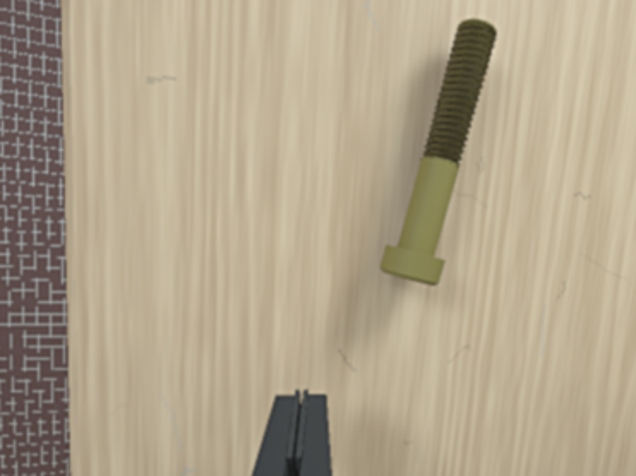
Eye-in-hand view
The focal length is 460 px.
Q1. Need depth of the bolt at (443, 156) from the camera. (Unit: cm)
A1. 11.1 centimetres.

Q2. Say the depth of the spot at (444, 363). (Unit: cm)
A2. 12.7 centimetres.

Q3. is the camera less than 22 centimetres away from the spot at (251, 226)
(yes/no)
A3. Yes.

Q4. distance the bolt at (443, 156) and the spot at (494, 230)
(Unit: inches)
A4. 1.3 inches.

